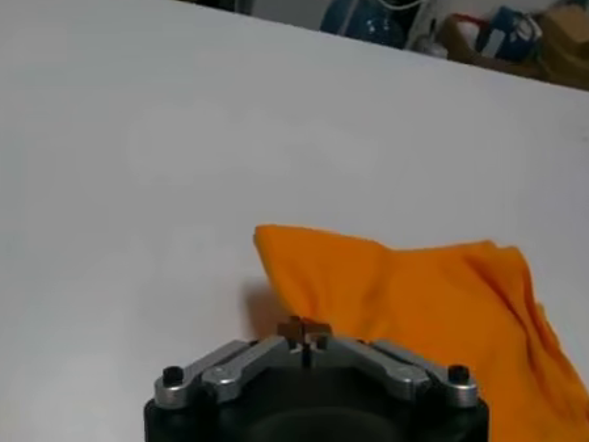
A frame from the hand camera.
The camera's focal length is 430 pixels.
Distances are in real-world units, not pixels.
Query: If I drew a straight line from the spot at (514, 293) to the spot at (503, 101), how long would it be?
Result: 40.7 cm
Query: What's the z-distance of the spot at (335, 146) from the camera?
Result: 45.5 cm
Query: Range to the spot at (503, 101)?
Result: 66.1 cm
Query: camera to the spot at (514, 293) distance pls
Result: 36.0 cm
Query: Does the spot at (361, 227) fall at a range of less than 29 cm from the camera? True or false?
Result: False
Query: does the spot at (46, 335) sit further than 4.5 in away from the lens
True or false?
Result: True
